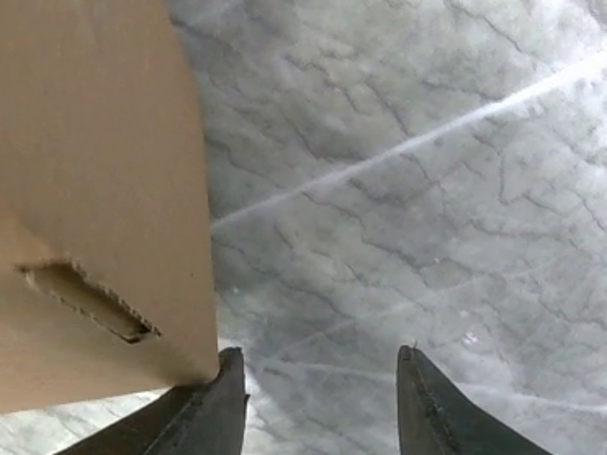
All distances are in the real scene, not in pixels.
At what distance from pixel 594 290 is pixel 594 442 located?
0.140 ft

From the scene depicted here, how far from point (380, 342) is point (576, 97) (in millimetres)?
69

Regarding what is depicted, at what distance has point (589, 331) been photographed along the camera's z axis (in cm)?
14.6

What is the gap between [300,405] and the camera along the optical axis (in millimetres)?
159

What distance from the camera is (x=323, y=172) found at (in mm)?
140

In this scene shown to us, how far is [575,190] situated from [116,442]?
10.4 cm

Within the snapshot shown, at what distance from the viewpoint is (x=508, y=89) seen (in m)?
0.13

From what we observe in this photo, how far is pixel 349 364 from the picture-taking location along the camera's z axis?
0.505 ft

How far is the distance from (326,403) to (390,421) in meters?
0.02

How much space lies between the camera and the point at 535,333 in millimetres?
147

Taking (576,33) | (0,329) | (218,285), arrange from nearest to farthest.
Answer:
(0,329), (576,33), (218,285)

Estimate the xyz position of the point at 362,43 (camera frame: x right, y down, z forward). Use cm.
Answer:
(1.2, -3.7, 13.1)

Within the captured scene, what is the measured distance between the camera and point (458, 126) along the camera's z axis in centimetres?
13.5

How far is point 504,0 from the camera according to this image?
0.415 ft

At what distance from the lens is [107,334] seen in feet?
0.28

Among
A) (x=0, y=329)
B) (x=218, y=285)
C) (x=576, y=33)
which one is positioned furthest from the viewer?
(x=218, y=285)

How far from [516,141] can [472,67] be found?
1.8 cm

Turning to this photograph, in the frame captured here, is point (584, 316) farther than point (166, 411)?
Yes

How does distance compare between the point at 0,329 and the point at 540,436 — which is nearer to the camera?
the point at 0,329

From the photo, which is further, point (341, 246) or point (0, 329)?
point (341, 246)

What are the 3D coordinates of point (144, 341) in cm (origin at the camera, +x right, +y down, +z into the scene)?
(-2.2, 1.6, 9.0)

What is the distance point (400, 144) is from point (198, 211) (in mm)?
44

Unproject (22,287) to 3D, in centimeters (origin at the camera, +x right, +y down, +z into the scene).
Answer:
(-2.9, 0.6, 6.8)
